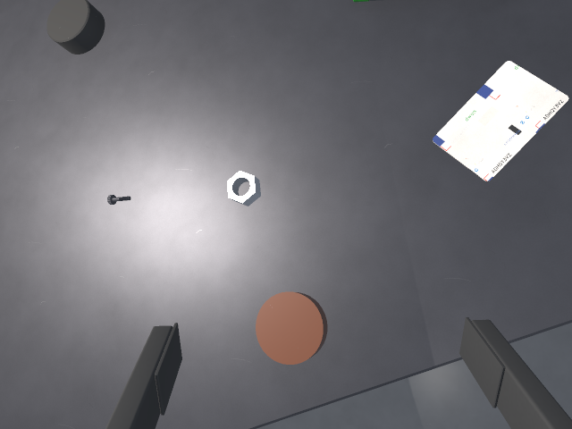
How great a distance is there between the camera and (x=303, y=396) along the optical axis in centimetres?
31.1

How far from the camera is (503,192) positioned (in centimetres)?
29.9

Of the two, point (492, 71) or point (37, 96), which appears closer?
point (492, 71)

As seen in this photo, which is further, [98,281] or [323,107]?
[98,281]

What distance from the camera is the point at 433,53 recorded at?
335 millimetres

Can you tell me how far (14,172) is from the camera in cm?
44.5

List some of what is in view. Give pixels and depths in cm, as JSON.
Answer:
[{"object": "bolt", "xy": [114, 199], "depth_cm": 39.1}, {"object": "cylinder", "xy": [75, 25], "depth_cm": 42.7}, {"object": "cap", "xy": [290, 327], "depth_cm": 30.7}, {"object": "nut", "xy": [236, 184], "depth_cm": 35.5}, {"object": "card", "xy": [500, 120], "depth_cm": 30.9}]

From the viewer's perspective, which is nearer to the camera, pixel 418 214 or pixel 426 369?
pixel 426 369

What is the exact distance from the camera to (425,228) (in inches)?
12.18

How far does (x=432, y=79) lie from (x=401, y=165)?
0.254 ft

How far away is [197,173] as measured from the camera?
1.239 feet

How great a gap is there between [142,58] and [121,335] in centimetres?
28.1

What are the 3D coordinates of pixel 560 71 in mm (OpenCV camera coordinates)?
(208, -108, 304)

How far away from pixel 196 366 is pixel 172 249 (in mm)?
105

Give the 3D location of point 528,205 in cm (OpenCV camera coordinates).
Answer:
(17.6, -0.7, 29.2)

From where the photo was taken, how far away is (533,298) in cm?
28.0

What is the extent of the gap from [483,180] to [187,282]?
0.848 ft

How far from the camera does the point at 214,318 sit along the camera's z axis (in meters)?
0.34
